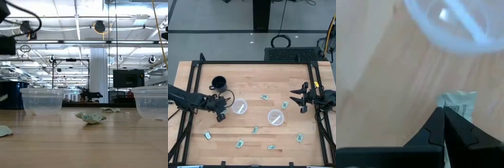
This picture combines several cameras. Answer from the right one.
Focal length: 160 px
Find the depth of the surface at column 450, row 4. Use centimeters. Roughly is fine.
16 cm.
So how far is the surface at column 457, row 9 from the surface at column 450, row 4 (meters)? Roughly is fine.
0.01 m.
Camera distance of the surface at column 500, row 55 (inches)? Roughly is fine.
6 in.
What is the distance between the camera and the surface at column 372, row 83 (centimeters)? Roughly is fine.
15 cm.
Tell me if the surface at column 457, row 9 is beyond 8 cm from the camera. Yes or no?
Yes.
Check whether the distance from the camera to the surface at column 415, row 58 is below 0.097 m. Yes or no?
No.
